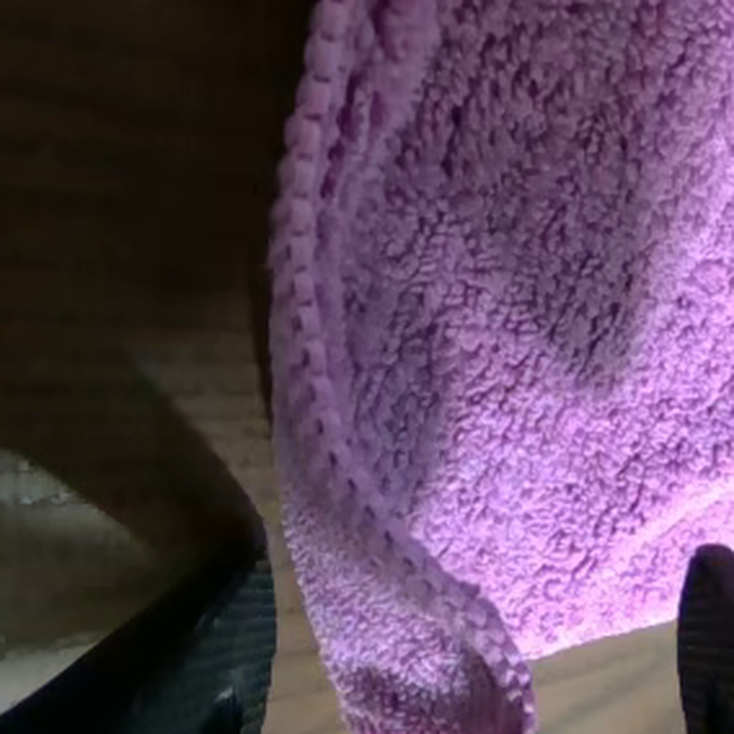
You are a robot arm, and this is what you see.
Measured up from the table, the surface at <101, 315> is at 0.0 inches.
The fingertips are 0.6 inches off the table.
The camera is 2.7 inches above the table.
